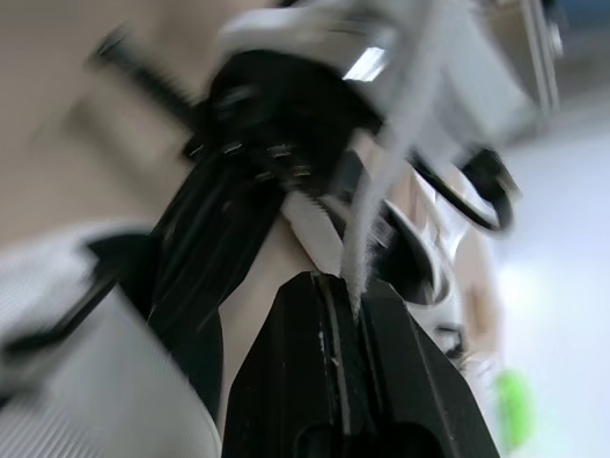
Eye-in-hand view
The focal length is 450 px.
dist the surface at <372, 292> to the surface at <262, 28>: 8.5 cm
depth at the surface at <262, 28>: 12.6 cm
estimated 3D distance, the surface at <431, 393> to the surface at <283, 165>: 8.7 cm
